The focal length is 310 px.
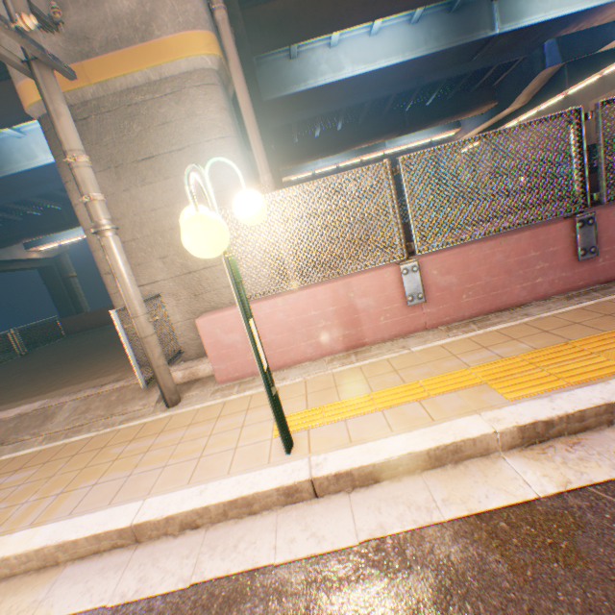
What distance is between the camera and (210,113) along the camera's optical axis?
498 cm

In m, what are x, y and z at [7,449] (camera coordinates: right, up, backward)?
(-4.05, -1.91, -4.15)

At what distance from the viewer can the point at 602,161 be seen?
3.66 m

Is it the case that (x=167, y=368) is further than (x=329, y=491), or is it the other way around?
(x=167, y=368)

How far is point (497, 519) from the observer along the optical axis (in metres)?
1.82

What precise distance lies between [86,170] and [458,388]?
454 cm

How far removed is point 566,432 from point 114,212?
21.2 feet

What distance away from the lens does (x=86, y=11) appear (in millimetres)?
4578

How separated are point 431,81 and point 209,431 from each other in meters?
25.5

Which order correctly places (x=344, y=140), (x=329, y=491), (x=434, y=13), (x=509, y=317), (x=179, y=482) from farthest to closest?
(x=344, y=140), (x=434, y=13), (x=509, y=317), (x=179, y=482), (x=329, y=491)

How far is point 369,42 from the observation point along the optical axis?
13.1 m

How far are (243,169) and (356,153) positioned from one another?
27.8 meters

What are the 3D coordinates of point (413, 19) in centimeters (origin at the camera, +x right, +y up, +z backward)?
(438, 1187, -1268)

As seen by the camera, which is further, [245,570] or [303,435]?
[303,435]

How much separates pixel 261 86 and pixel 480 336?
14.5 meters

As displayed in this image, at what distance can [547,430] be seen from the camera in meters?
2.22

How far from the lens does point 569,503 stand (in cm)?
180

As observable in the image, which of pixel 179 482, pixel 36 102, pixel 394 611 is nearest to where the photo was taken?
pixel 394 611

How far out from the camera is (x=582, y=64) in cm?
1838

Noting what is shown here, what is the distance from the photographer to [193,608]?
5.87ft

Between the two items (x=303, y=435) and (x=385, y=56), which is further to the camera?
(x=385, y=56)

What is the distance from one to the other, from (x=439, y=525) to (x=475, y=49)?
19104 mm

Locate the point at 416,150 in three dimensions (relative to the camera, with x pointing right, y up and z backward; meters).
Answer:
(15.67, 22.58, -44.19)
